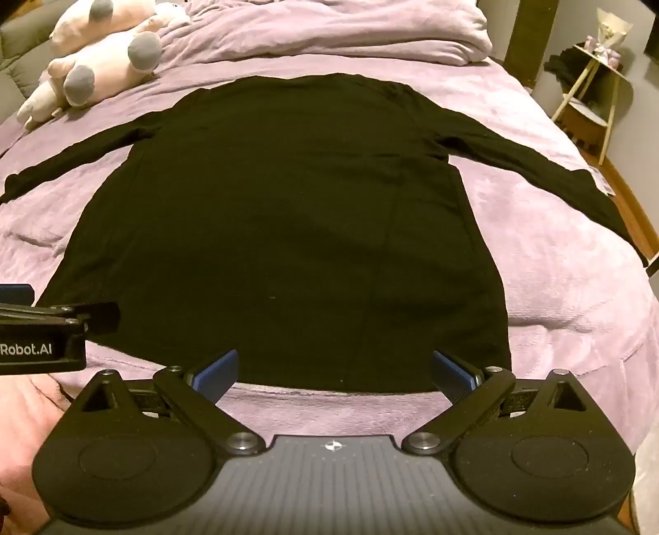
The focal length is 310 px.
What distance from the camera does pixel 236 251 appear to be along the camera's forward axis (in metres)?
0.260

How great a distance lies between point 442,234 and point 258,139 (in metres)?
0.254

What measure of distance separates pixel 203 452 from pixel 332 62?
757mm

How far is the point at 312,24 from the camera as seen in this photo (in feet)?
2.001

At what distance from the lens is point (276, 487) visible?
43mm

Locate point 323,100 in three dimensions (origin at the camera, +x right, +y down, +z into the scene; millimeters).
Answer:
(-15, -275, 419)

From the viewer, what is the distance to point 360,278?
24.7cm

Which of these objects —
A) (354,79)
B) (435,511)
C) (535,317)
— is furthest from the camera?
(354,79)

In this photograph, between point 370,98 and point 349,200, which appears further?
point 370,98

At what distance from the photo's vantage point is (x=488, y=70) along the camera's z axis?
0.645 m

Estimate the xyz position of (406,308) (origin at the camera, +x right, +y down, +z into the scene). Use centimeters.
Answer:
(5.6, 2.4, 23.2)

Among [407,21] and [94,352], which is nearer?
[94,352]

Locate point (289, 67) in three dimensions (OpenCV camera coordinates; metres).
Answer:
(-0.096, -0.466, 0.559)

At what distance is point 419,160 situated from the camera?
1.056 ft

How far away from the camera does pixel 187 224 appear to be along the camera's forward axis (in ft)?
0.902

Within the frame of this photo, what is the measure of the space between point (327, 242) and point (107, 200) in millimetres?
285

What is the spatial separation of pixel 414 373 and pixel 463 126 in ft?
1.257

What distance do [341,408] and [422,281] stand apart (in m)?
0.117

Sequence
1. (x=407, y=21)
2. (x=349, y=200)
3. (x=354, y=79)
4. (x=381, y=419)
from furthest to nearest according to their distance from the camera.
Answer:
(x=407, y=21) → (x=354, y=79) → (x=349, y=200) → (x=381, y=419)

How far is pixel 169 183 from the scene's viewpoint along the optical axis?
12.16 inches

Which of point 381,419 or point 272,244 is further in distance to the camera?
point 272,244

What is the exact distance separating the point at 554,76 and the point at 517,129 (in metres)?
2.043

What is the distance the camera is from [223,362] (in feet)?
0.341
